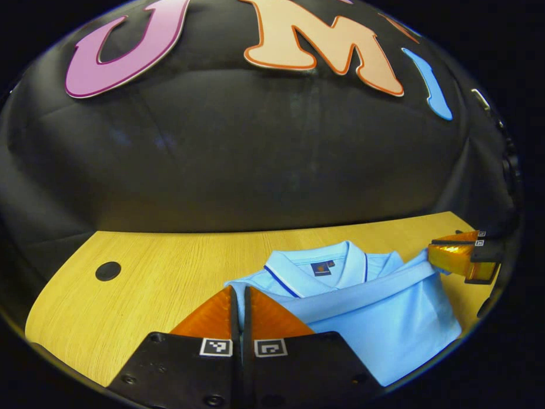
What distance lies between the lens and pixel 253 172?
295 mm

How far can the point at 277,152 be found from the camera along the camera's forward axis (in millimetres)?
286

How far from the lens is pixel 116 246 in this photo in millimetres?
266

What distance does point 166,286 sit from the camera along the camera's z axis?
205 millimetres

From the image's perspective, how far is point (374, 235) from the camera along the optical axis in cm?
35.3

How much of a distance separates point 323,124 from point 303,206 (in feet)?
0.549

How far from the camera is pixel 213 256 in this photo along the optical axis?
283 millimetres

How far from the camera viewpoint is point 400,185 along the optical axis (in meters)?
0.363

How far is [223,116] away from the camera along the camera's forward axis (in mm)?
242

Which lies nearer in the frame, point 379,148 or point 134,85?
point 134,85

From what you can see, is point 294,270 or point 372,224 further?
point 372,224

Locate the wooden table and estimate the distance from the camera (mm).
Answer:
(132,300), 166 mm

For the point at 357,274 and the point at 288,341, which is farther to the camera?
the point at 357,274

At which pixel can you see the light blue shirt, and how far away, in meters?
(373, 323), 0.155 meters

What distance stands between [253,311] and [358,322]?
0.492 feet

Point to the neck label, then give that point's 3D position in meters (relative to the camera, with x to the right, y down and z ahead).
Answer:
(321,268), at (0.078, 0.110, 0.268)

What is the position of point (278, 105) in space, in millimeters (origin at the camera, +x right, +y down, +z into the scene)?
(16, -169, 249)

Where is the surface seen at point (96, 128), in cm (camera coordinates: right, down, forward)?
(-29.2, -15.8, 19.0)

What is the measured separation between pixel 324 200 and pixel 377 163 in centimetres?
14.3

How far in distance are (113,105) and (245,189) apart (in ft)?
0.952
